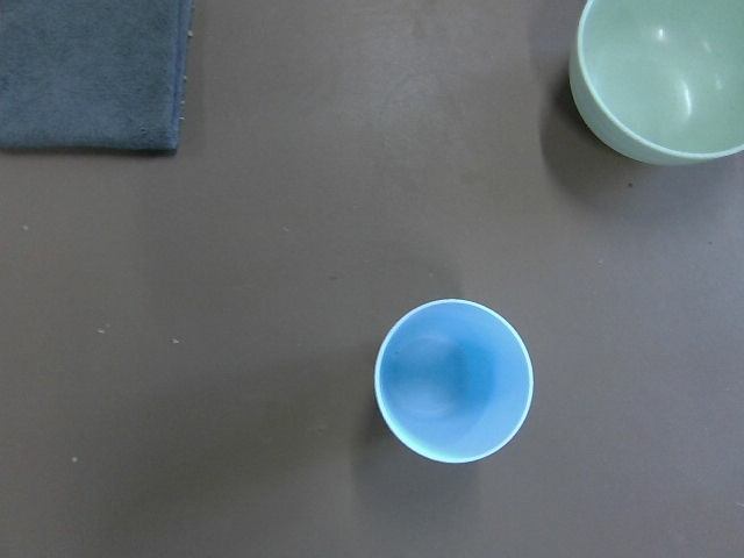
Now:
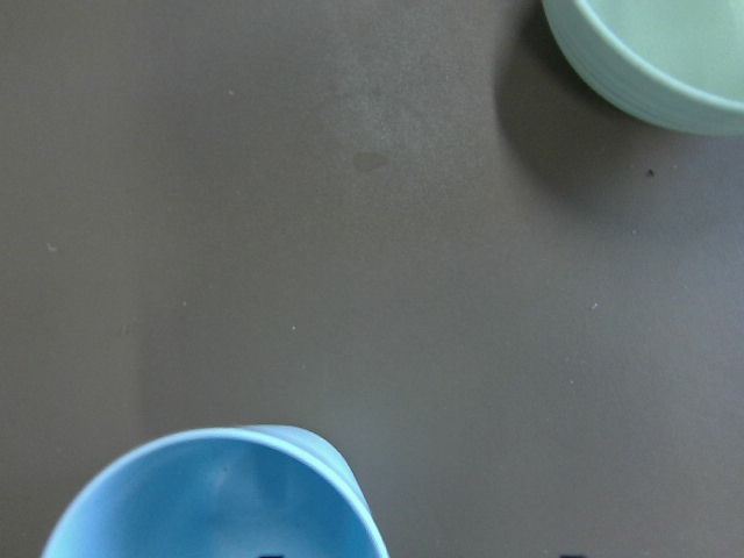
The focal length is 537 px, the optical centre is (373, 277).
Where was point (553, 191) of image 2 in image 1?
[575, 195]
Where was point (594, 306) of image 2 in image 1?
[599, 261]
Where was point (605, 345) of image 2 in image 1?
[606, 283]
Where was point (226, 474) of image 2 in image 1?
[395, 355]
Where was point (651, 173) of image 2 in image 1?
[630, 185]
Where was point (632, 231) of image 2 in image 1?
[620, 218]
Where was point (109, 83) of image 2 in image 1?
[311, 127]
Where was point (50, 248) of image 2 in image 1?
[282, 226]
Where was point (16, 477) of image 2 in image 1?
[271, 359]
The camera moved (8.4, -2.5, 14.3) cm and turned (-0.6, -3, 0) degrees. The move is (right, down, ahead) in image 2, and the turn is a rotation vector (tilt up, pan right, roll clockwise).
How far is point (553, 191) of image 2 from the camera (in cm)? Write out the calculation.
In image 1: (575, 195)
Lens distortion: small
With the camera's turn undone = (575, 195) rotated by (0.6, 3, 0) degrees = (608, 187)
Parallax in x = 608 − 553 = 55 px
Pixels from centre = 608 − 373 = 235 px
Depth = (focal length × move right − pixels from centre × move ahead) ÷ parallax = (537 × 8.4 − 235 × 14.3) ÷ 55 = (4510.8 − 3360.5) ÷ 55 = 1150.3 ÷ 55 = 20.9 cm
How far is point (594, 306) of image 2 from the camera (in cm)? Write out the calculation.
In image 1: (599, 261)
Lens distortion: small
With the camera's turn undone = (599, 261) rotated by (0.6, 3, 0) degrees = (633, 255)
Parallax in y = 255 − 306 = -51 px
Pixels from centre = 255 − 277 = -22 px
Depth = (focal length × move down − pixels from centre × move ahead) ÷ parallax = (537 × (-2.5) − (-22) × 14.3) ÷ (-51) = (-1342.5 − (-314.6)) ÷ (-51) = -1027.9 ÷ (-51) = 20.2 cm
